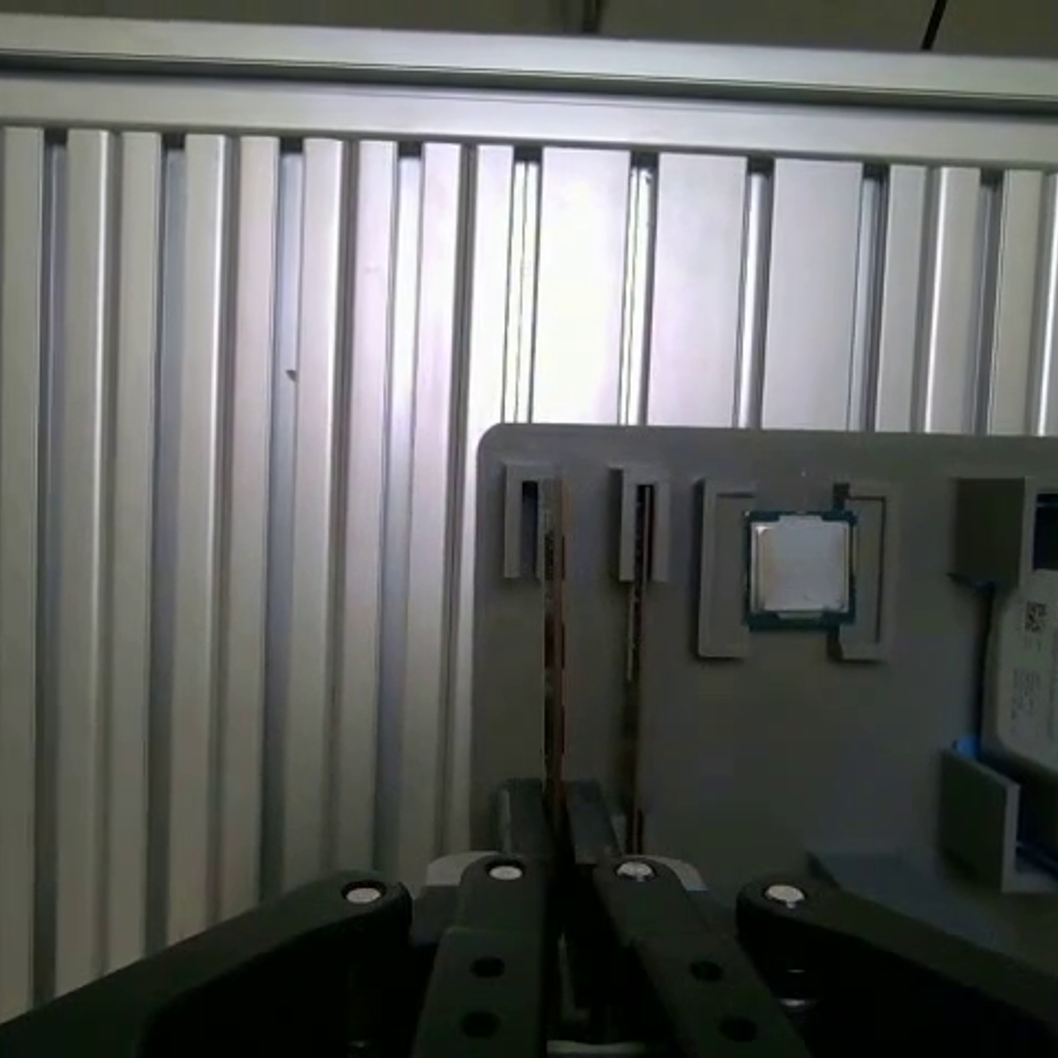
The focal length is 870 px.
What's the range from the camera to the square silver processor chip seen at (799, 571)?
Somewhere near 0.278 metres.
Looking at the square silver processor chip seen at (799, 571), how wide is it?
About 0.032 metres across.
